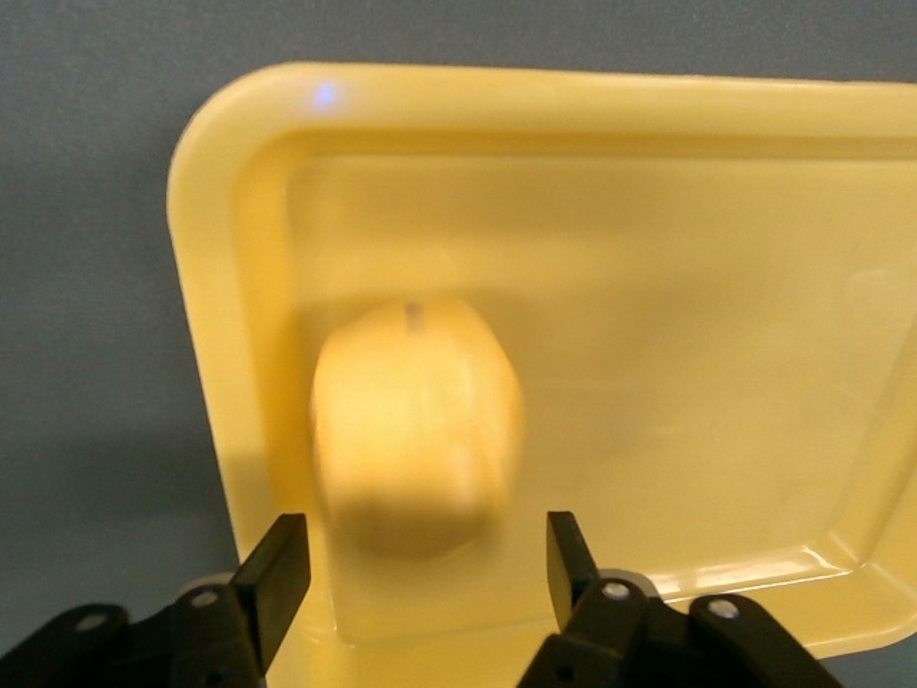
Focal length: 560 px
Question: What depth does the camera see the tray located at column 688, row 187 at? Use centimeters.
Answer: 18.0cm

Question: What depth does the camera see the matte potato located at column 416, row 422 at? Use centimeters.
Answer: 15.5cm

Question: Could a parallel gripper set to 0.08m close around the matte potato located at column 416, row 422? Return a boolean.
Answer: True

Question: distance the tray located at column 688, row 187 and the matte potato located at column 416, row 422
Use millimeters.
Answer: 116mm

